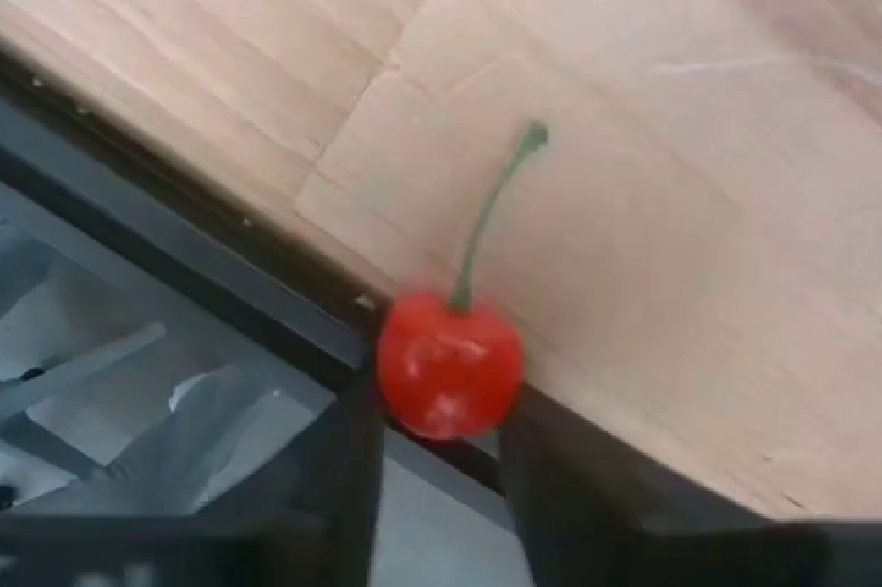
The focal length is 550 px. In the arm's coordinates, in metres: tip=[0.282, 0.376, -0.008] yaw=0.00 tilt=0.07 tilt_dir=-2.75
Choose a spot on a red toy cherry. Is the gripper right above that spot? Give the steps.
Red toy cherry: pixel (447, 359)
Where the gripper would land: (448, 395)
Offset right in the picture ≈ 0.000 m
Offset up in the picture ≈ 0.013 m
Picture right, in the arm's axes = (cos(yaw), sin(yaw)) = (cos(0.00), sin(0.00)) = (1.000, 0.000)
Picture up, in the arm's axes = (-sin(yaw), cos(yaw)) = (0.000, 1.000)
Move = offset right × picture right + offset up × picture up = 0.000 × (1.000, 0.000) + 0.013 × (0.000, 1.000) = (0.000, 0.013) m
Target = tip + move = (0.282, 0.376) + (0.000, 0.013) = (0.282, 0.389) m
Distance to move = √(0.000² + 0.013²) = 0.013 m
Lined up (within 0.02 m)? 0.013 < 0.02, so yes
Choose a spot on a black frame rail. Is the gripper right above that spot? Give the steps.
Black frame rail: pixel (180, 239)
Where the gripper would land: (448, 395)
Offset right in the picture ≈ -0.051 m
Offset up in the picture ≈ 0.030 m
Picture right, in the arm's axes = (cos(yaw), sin(yaw)) = (cos(0.00), sin(0.00)) = (1.000, 0.000)
Picture up, in the arm's axes = (-sin(yaw), cos(yaw)) = (0.000, 1.000)
Move = offset right × picture right + offset up × picture up = -0.051 × (1.000, 0.000) + 0.030 × (0.000, 1.000) = (-0.051, 0.030) m
Target = tip + move = (0.282, 0.376) + (-0.051, 0.030) = (0.231, 0.406) m
Distance to move = √((-0.051)² + 0.030²) = 0.059 m
Lined up (within 0.02 m)? 0.059 ≥ 0.02, so no
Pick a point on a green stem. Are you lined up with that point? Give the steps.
Green stem: pixel (529, 142)
Where the gripper would land: (448, 395)
Offset right in the picture ≈ 0.013 m
Offset up in the picture ≈ 0.048 m
Picture right, in the arm's axes = (cos(yaw), sin(yaw)) = (cos(0.00), sin(0.00)) = (1.000, 0.000)
Picture up, in the arm's axes = (-sin(yaw), cos(yaw)) = (0.000, 1.000)
Move = offset right × picture right + offset up × picture up = 0.013 × (1.000, 0.000) + 0.048 × (0.000, 1.000) = (0.013, 0.048) m
Target = tip + move = (0.282, 0.376) + (0.013, 0.048) = (0.295, 0.424) m
Distance to move = √(0.013² + 0.048²) = 0.050 m
Lined up (within 0.02 m)? 0.050 ≥ 0.02, so no
